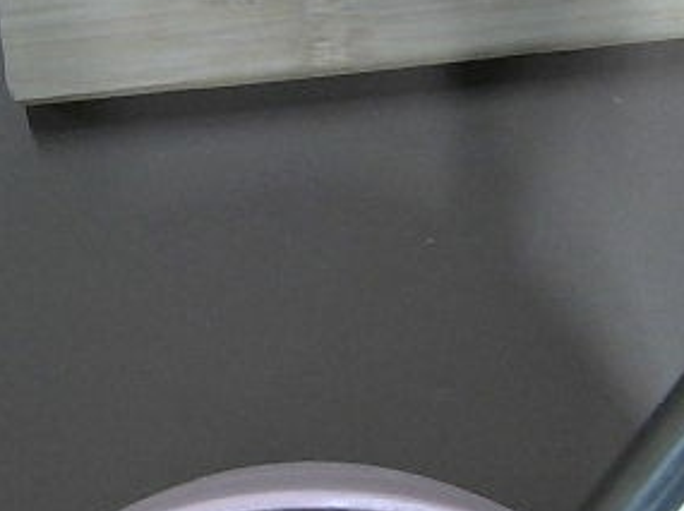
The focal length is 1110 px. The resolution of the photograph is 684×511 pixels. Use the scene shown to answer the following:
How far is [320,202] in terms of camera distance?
30.1 centimetres

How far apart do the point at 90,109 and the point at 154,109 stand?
18 millimetres

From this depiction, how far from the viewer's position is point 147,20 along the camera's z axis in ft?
0.91

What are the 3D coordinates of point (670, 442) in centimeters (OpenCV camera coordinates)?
(5.3, 3.0, 18.8)

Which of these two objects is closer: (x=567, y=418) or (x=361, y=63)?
(x=361, y=63)

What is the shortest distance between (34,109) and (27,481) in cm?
10.5

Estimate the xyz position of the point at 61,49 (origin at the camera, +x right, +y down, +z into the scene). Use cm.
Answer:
(-7.2, -5.3, 27.9)

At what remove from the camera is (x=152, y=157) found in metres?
0.30

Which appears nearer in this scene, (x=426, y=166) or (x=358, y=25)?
(x=358, y=25)

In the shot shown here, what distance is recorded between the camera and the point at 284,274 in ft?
1.00

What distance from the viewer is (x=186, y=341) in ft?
1.00

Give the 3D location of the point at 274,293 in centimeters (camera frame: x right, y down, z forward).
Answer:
(-1.9, 1.0, 30.5)

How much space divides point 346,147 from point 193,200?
1.74 inches

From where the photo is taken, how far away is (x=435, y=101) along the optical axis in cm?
29.8

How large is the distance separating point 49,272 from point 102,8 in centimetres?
7.5

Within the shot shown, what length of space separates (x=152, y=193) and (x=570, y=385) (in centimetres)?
12.5

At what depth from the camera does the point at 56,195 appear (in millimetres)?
300

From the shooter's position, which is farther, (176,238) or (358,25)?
(176,238)

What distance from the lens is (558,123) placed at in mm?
300

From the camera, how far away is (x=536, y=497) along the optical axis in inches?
12.38

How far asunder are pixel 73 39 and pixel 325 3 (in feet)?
0.21
